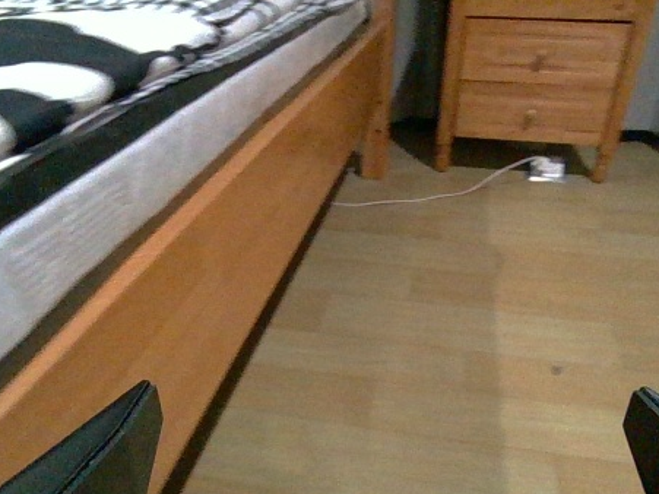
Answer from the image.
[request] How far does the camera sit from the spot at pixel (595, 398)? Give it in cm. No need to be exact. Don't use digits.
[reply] Eighty-three centimetres.
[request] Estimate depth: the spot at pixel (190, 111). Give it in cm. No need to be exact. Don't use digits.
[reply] Forty-nine centimetres.
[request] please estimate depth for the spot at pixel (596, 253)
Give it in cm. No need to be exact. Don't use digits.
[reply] One hundred eighteen centimetres.
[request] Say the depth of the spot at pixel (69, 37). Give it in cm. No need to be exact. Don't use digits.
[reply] Forty-six centimetres.
